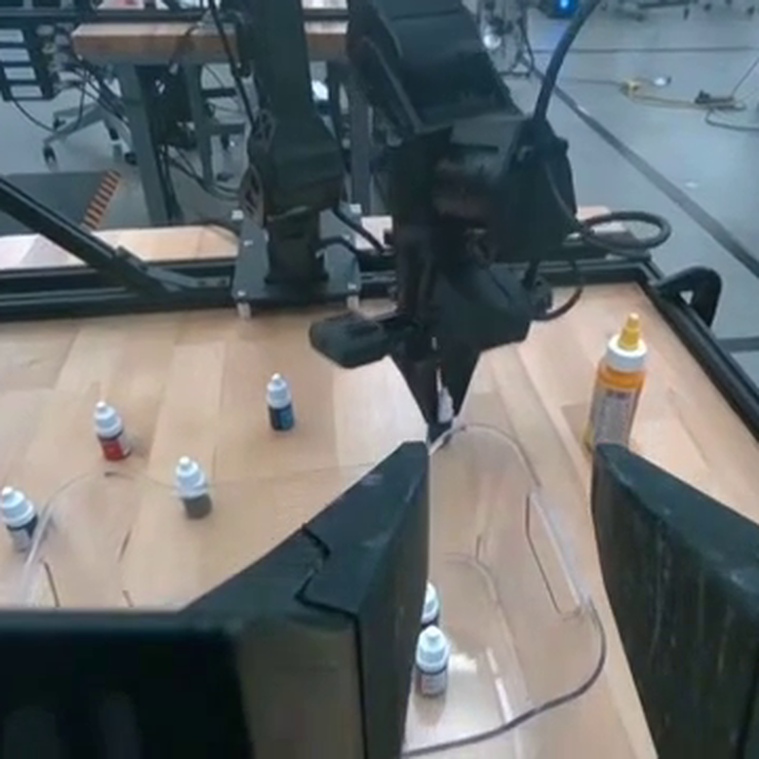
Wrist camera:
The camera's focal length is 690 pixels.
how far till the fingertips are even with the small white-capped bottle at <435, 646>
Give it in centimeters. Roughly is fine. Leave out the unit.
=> 20
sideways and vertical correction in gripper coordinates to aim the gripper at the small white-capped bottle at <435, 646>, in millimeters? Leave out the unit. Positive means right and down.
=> [-16, 205]
